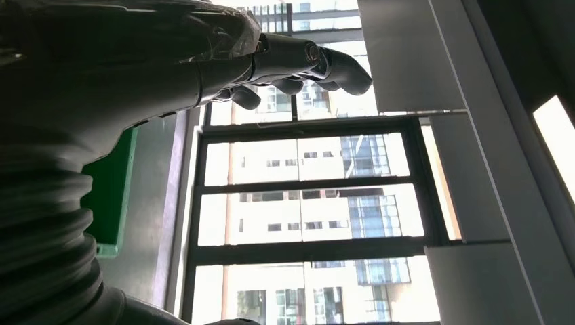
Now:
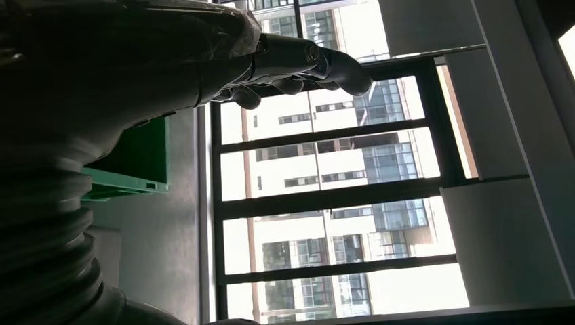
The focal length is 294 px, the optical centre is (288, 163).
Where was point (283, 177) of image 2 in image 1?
[266, 222]
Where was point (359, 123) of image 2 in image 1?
[345, 173]
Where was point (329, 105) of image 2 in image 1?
[318, 153]
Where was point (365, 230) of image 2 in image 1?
[347, 283]
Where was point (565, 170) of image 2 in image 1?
[545, 238]
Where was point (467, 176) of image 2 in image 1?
[451, 237]
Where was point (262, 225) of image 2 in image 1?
[239, 271]
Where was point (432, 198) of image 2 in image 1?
[417, 256]
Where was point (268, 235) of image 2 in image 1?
[244, 282]
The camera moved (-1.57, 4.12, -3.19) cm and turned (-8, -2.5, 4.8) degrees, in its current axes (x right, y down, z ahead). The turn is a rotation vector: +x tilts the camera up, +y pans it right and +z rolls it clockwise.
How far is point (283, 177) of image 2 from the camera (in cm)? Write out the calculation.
Same point in image 1: (266, 222)
Lens distortion: small
Without the rotation = (266, 222) rotated by (8, 2.5, -4.8) degrees = (282, 181)
Shift in y = 181 - 177 = 4 px, too small to triangulate
Estimated depth ≈ 282.8 cm
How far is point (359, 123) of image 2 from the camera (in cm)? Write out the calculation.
Same point in image 1: (345, 173)
Lens distortion: small
Without the rotation = (345, 173) rotated by (8, 2.5, -4.8) degrees = (358, 126)
Shift in y = 126 - 123 = 3 px, too small to triangulate
Estimated depth ≈ 285.1 cm
